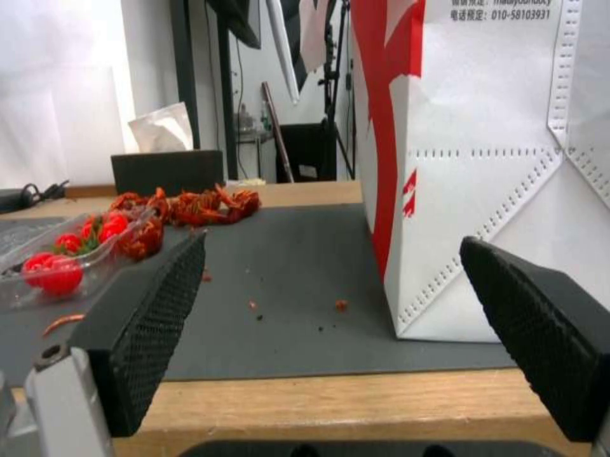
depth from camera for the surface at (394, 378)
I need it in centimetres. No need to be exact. I'd say 20 cm.
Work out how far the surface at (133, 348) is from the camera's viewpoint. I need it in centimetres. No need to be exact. 8 cm.
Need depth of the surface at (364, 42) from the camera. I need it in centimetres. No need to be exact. Roughly 28 cm from the viewpoint.
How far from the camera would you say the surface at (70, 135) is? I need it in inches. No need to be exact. Estimated at 30 in.
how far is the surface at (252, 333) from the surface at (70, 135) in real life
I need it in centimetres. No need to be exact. Best guess: 79 cm.
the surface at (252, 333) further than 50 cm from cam nope
